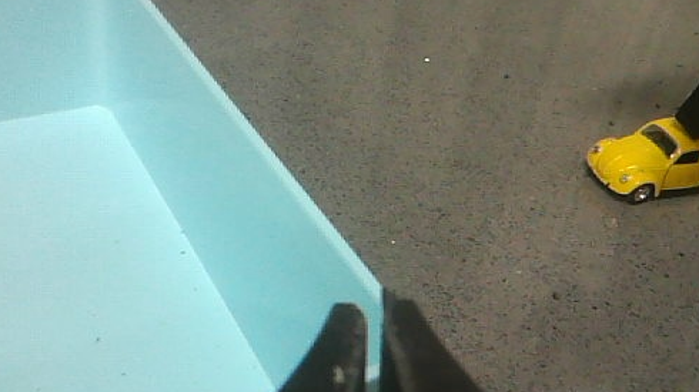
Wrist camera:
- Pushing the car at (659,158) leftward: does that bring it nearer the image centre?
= yes
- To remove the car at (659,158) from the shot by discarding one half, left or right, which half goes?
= right
